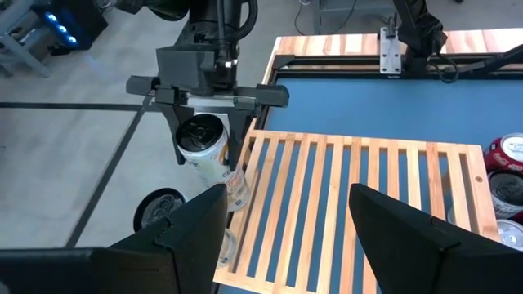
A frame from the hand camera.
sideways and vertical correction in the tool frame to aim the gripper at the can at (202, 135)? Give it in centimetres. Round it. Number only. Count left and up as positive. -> (+8, -3)
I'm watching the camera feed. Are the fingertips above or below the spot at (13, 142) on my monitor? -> below
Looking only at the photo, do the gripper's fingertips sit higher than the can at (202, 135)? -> no
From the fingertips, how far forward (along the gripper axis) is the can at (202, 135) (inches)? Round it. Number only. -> 7
